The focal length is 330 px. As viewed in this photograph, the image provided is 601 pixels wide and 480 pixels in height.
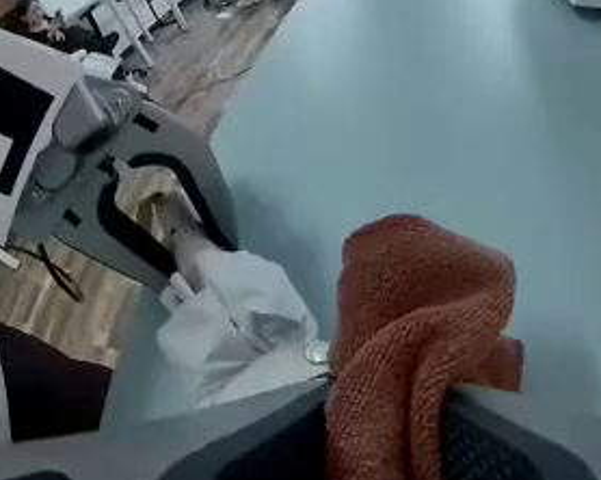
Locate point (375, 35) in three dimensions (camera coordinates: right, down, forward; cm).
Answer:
(8.2, -25.4, 35.5)

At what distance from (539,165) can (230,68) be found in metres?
2.65

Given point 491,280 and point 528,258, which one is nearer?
point 491,280

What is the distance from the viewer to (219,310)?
186 millimetres

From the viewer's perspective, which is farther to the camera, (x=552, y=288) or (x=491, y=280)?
(x=552, y=288)

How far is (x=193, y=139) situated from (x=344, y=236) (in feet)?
0.38

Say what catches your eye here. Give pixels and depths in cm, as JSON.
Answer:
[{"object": "folded white umbrella", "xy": [234, 310], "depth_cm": 18.4}, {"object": "rust-red cloth", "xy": [409, 429], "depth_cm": 8.3}]

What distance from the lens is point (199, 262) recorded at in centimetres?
20.6

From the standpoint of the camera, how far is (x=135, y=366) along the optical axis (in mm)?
236

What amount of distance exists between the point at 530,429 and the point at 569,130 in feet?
0.83

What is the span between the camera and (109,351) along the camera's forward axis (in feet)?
4.68

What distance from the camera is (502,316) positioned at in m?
0.09

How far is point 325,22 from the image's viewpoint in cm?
41.7

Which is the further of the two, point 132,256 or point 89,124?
point 132,256

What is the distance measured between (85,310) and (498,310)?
1967 millimetres

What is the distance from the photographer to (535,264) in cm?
16.3

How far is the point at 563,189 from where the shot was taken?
177mm

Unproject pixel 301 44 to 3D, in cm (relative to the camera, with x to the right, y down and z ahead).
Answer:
(-0.8, -25.8, 39.8)
